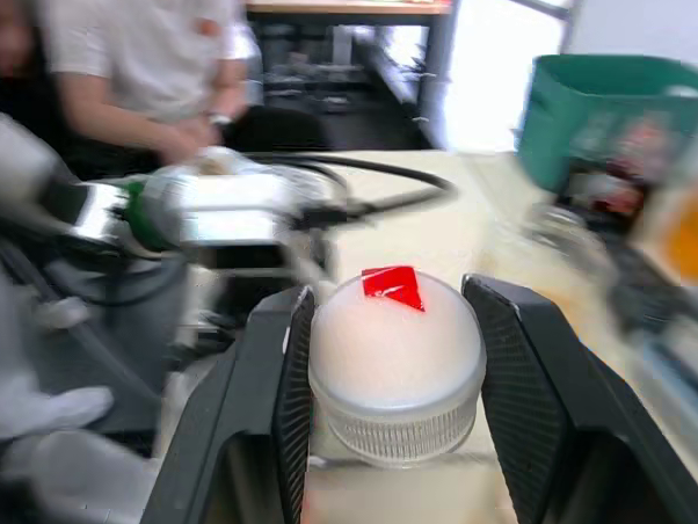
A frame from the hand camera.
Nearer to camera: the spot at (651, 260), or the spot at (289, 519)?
The spot at (289, 519)

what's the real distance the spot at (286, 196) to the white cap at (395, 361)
Around 13.4 cm

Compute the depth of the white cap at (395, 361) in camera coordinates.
Around 8.2 cm

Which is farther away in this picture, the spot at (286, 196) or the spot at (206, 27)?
The spot at (206, 27)

